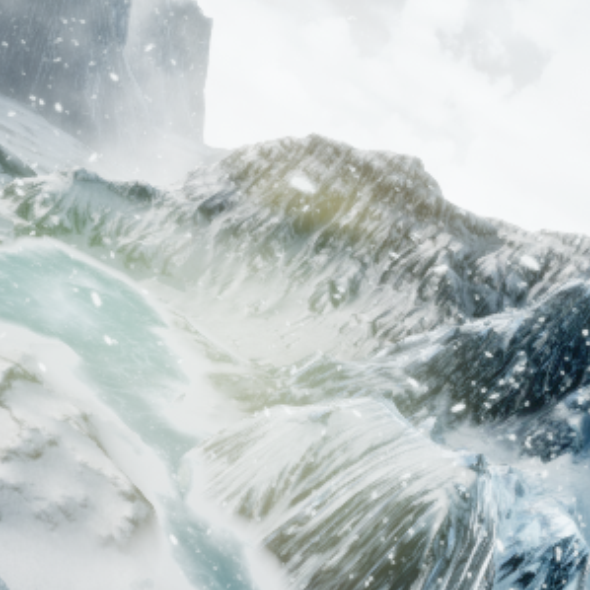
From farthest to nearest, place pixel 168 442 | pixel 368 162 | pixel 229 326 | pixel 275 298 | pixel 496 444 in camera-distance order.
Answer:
pixel 368 162 → pixel 275 298 → pixel 229 326 → pixel 496 444 → pixel 168 442

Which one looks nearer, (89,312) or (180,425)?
(180,425)

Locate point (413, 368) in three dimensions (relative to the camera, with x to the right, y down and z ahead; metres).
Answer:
(1.81, 1.07, 10.02)

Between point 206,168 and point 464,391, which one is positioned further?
point 206,168

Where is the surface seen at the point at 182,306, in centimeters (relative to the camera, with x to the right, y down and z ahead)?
(-212, 17, 1182)

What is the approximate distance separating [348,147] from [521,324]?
6752 millimetres

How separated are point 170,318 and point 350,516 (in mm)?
5890

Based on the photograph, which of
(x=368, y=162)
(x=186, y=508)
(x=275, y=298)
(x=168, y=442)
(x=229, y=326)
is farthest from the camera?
(x=368, y=162)

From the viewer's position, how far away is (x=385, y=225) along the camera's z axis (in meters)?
14.5

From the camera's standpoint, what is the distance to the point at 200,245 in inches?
527

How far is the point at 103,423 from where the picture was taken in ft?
20.3

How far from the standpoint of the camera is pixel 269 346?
11.8m

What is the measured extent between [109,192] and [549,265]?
10346mm

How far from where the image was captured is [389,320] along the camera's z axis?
12924 mm

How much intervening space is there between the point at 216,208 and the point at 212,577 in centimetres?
960

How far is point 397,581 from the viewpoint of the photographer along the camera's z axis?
17.5 feet

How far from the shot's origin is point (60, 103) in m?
30.2

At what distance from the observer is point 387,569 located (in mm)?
5403

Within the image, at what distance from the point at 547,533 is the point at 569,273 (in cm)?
927

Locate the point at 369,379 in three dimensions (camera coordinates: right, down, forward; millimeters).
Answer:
(1102, 1211, 9710)

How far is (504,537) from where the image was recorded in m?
7.00

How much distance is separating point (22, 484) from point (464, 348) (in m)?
7.32

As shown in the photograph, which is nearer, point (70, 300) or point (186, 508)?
point (186, 508)
